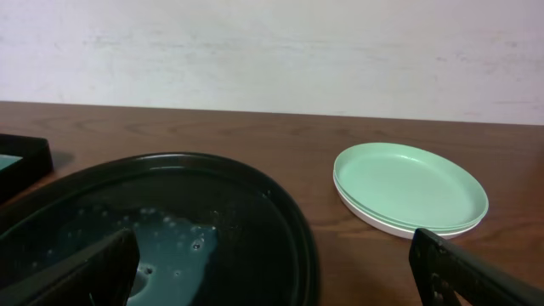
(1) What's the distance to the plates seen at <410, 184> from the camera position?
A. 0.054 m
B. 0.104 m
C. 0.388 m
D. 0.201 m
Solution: C
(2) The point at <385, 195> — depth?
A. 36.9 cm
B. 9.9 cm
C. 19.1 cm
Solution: A
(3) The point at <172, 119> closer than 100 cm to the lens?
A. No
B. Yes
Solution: B
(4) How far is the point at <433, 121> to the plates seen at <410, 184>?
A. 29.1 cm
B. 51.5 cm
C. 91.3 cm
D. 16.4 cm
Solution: A
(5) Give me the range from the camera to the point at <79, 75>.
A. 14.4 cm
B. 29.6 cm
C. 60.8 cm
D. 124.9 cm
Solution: C
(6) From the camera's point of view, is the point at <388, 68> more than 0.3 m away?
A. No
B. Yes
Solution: B
